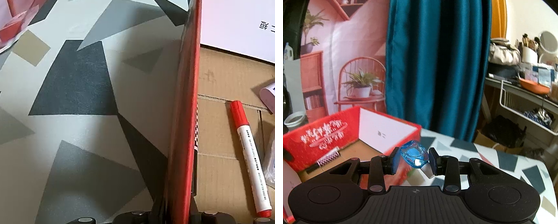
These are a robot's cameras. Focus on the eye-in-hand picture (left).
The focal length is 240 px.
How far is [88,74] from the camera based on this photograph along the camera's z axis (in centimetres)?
32.1

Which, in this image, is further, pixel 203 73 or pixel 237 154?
pixel 203 73

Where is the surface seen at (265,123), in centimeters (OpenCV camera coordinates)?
(16.4, 1.1, 27.9)

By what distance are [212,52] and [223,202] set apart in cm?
22.0

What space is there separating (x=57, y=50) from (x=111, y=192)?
9.06 inches

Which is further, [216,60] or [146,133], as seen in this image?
[216,60]

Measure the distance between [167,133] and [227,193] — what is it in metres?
0.10

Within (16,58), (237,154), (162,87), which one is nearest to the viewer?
(237,154)

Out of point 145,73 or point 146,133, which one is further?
point 145,73

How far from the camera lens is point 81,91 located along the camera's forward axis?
304mm

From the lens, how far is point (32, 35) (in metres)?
0.37

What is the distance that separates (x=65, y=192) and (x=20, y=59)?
0.22m

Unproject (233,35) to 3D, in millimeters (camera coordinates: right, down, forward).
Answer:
(133, -114, 316)

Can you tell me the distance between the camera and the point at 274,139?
245 mm

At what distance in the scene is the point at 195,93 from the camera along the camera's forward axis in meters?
0.14

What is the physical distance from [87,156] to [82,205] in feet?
0.17

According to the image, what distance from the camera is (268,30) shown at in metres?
0.29

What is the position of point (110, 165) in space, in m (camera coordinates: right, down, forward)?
(-0.029, 0.056, 0.249)

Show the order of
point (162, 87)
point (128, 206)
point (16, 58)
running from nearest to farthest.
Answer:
point (128, 206)
point (162, 87)
point (16, 58)

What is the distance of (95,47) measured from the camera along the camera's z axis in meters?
0.35

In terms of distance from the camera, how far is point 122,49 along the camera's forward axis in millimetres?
349

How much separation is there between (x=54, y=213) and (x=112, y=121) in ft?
0.40

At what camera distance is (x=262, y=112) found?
28.9cm
